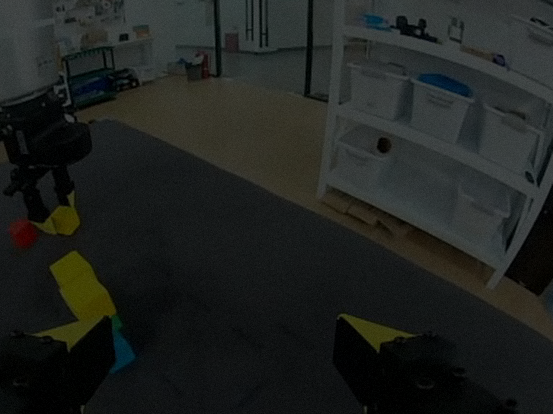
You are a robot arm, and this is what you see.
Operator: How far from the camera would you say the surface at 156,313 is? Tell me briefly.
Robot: About 0.9 feet from the camera.
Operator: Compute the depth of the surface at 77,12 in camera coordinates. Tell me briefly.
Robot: Roughly 8.7 feet from the viewpoint.
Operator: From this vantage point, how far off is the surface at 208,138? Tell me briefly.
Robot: Approximately 8.0 feet.
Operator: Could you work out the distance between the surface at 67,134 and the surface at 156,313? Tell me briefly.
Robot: Approximately 0.7 feet.
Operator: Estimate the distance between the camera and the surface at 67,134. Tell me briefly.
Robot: Roughly 0.9 feet from the viewpoint.
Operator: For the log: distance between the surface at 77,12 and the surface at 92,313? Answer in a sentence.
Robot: It comes to 13.7 feet.
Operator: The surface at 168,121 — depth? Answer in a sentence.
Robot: It's 9.0 feet away.
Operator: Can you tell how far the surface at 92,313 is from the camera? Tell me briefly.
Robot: Close to 0.6 feet.
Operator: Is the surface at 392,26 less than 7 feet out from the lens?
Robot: Yes.
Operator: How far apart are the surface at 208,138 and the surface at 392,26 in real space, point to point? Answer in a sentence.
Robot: They're about 5.5 feet apart.
